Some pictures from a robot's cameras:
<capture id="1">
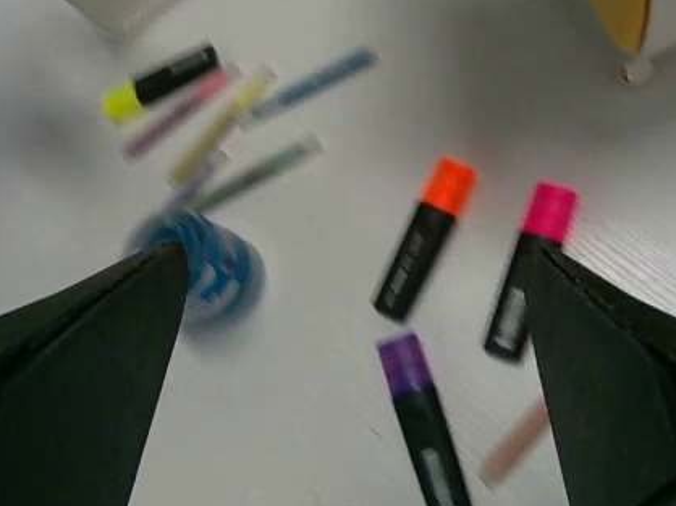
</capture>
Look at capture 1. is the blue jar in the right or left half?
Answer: left
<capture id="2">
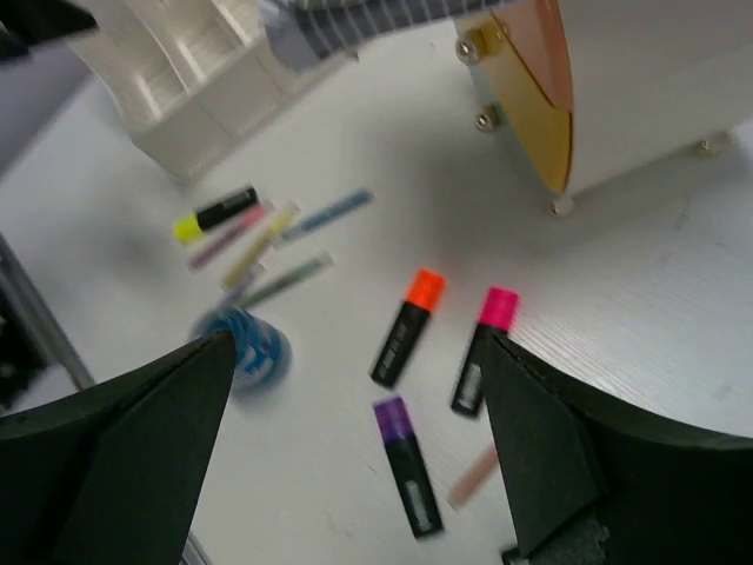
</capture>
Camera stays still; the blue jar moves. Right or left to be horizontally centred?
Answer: right
